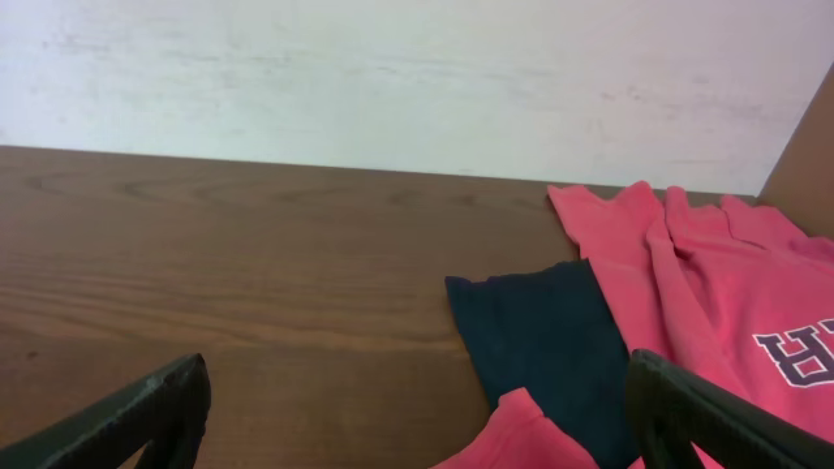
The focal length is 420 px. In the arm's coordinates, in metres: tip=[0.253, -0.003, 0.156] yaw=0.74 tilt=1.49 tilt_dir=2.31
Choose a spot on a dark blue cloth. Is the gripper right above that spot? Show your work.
Dark blue cloth: pixel (534, 321)
Spot straight below the gripper: below the image
Gap right in the image: about 0.109 m
Gap up in the image: about 0.209 m
Image right, in the arm's axes = (cos(yaw), sin(yaw)) = (cos(0.74), sin(0.74)) = (0.738, 0.674)
Image up, in the arm's axes = (-sin(yaw), cos(yaw)) = (-0.674, 0.738)
Move = gap right * image right + gap up * image up = 0.109 * (0.738, 0.674) + 0.209 * (-0.674, 0.738) = (-0.060, 0.228) m
Goal = tip + move = (0.253, -0.003) + (-0.060, 0.228) = (0.193, 0.225) m
Distance to move = sqrt((-0.060)^2 + 0.228^2) = 0.236 m
Lined up (within 0.02 m)? 0.236 >= 0.02, so no
